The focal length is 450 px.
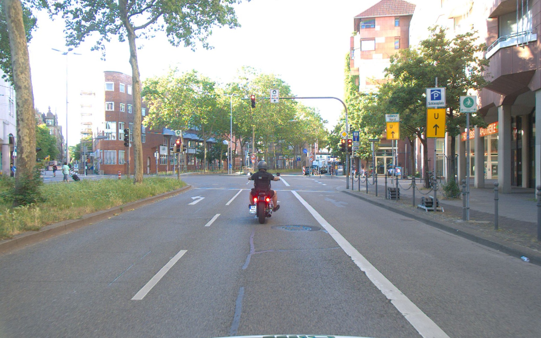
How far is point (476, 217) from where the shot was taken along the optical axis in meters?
12.6

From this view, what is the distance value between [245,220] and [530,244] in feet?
23.1

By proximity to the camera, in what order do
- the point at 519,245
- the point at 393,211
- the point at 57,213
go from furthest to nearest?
the point at 393,211 → the point at 57,213 → the point at 519,245

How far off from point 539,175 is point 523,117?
10.6 metres

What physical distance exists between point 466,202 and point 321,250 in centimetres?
1067

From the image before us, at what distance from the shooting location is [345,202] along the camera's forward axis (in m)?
19.1

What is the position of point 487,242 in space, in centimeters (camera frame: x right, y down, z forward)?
(437, 149, 937)

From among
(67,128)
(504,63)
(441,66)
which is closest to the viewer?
(441,66)

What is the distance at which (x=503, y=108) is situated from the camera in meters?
22.5

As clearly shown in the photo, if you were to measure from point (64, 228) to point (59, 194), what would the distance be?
6559 mm

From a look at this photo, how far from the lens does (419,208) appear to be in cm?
1506

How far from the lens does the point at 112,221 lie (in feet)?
40.0

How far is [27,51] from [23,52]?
155mm

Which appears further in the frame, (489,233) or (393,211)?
(393,211)

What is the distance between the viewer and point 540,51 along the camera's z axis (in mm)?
17759

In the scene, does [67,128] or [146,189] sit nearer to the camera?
[146,189]

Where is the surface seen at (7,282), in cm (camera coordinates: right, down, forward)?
(-347, 144, 591)

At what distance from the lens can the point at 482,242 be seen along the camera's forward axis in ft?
31.2

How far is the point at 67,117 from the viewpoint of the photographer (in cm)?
3739

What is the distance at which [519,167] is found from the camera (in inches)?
1136

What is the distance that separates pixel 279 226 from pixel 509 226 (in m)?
5.44

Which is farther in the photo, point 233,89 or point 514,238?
point 233,89

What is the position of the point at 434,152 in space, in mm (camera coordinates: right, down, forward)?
(17258, -1461, 49380)
